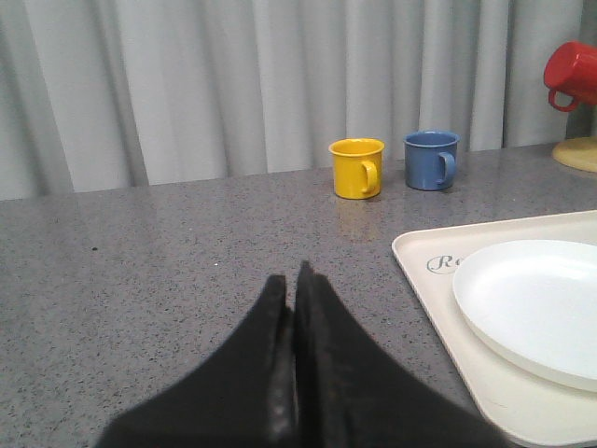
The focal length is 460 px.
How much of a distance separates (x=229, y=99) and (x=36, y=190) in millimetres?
349

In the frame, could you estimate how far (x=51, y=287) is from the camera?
49.0 centimetres

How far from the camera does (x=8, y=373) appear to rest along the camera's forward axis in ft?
1.218

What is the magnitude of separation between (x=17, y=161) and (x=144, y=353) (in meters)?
0.503

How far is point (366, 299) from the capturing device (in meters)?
0.424

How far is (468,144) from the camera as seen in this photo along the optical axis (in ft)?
2.628

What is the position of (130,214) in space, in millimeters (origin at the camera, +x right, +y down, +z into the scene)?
(-241, 16, 654)

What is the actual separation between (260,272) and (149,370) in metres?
0.154

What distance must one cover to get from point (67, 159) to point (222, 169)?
0.786 ft

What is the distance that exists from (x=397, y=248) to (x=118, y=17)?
507mm

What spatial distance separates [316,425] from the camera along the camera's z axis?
3.01 inches

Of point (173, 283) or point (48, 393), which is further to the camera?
point (173, 283)

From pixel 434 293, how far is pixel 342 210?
21.3 cm

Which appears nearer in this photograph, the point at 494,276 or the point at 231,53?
the point at 494,276

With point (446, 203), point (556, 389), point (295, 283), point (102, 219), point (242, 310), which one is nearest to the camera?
point (556, 389)

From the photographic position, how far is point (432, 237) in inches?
20.08

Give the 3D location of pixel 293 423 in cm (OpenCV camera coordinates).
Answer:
(-0.1, 3.3, 6.9)

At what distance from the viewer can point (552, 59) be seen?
2.202ft

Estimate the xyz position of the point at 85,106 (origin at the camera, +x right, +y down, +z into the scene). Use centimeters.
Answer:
(-32.3, -14.6, 69.7)

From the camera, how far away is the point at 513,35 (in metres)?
0.750

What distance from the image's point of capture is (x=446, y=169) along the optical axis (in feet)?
2.030

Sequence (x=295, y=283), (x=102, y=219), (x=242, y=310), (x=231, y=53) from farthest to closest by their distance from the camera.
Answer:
(x=231, y=53)
(x=102, y=219)
(x=295, y=283)
(x=242, y=310)

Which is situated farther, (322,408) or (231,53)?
(231,53)
